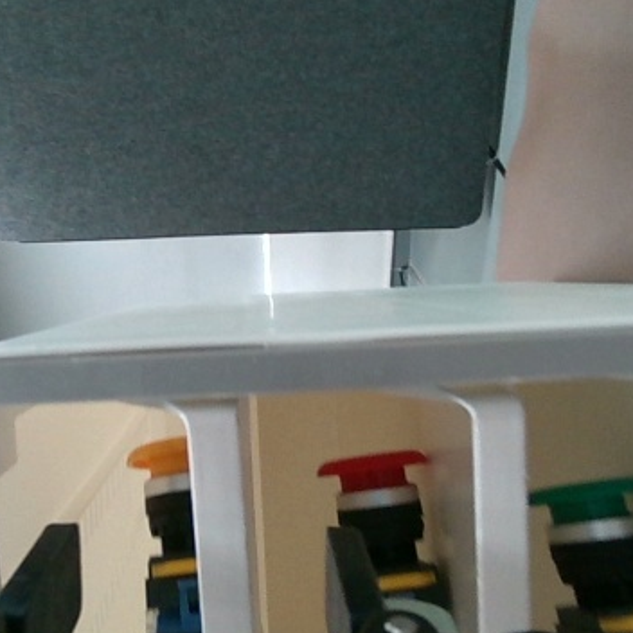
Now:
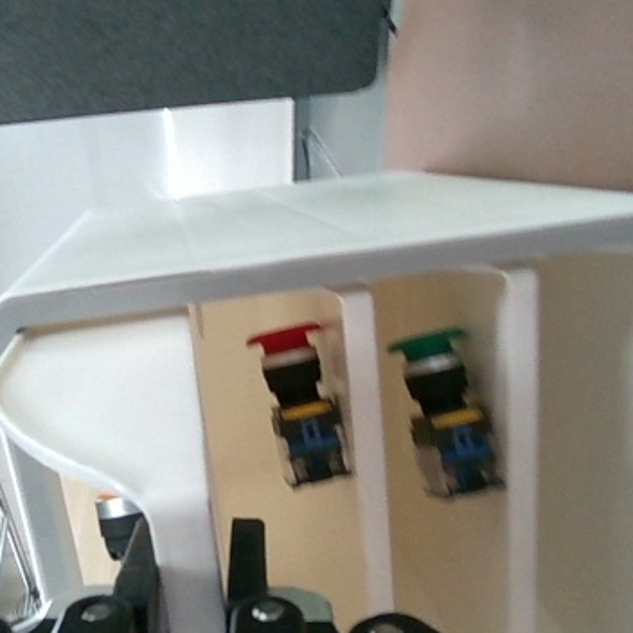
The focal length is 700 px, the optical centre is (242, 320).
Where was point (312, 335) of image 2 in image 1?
[412, 469]
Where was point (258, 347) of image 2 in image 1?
[333, 481]
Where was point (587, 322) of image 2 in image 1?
out of view
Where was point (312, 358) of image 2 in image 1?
[410, 503]
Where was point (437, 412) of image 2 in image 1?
[605, 608]
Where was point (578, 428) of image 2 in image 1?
out of view
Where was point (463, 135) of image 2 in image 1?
[609, 238]
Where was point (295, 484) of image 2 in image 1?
out of view
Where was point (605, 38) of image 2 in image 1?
out of view
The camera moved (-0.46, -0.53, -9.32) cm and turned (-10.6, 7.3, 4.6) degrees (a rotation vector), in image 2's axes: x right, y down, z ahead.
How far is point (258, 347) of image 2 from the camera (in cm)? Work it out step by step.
In image 1: (333, 481)
Lens distortion: small
With the camera's turn undone = (333, 481) rotated by (10.6, -7.3, -4.6) degrees = (249, 344)
Parallax in x = 249 - 258 = -9 px, too small to triangulate
Depth by eye ≈ 36.1 cm
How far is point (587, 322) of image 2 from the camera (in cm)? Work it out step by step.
In image 1: out of view, so can't triangulate
Depth by eye ≈ 34.1 cm
